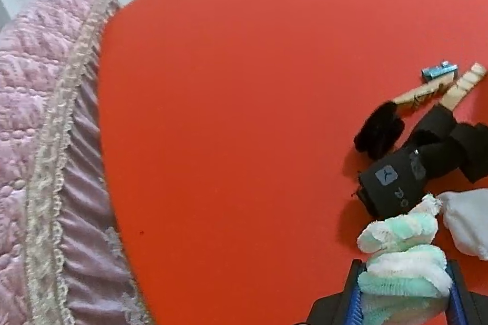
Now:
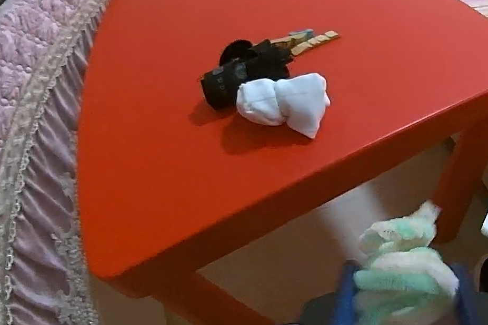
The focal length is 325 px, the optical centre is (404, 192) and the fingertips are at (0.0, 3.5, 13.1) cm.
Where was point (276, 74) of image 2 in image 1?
[480, 170]
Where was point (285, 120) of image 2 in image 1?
out of view
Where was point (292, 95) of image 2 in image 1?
out of view
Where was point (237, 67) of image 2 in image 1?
[412, 161]
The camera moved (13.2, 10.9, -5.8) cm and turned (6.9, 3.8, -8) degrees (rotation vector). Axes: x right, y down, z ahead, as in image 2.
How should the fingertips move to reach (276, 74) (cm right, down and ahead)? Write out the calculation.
In image 1: (480, 170)
Lens distortion: too large to triangulate
Depth ≈ 23.3 cm
Right of the camera ≈ -10.3 cm
Down from the camera ≈ -9.5 cm
From the fingertips = (right, down, depth) − fingertips = (-10.3, -9.5, 23.3) − (0.0, 3.5, 13.1) = (-10.3, -13.0, 10.2) cm
Between the fingers? no
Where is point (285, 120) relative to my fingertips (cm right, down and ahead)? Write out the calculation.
In image 1: out of view, so can't triangulate
Depth ≈ 22.2 cm
Right of the camera ≈ -8.8 cm
Down from the camera ≈ -5.3 cm
From the fingertips = (right, down, depth) − fingertips = (-8.8, -5.3, 22.2) − (0.0, 3.5, 13.1) = (-8.8, -8.8, 9.1) cm
Between the fingers? no
